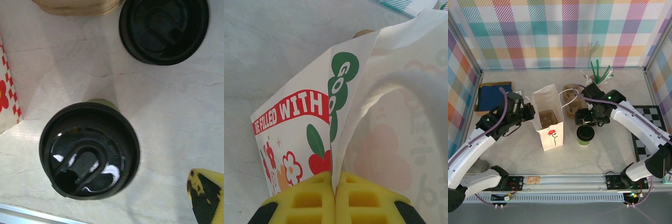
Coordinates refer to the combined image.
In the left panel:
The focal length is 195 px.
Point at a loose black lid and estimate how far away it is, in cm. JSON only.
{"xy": [163, 23], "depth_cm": 21.4}
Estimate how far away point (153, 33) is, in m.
0.22
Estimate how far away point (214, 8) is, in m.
0.23
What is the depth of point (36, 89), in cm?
27.9
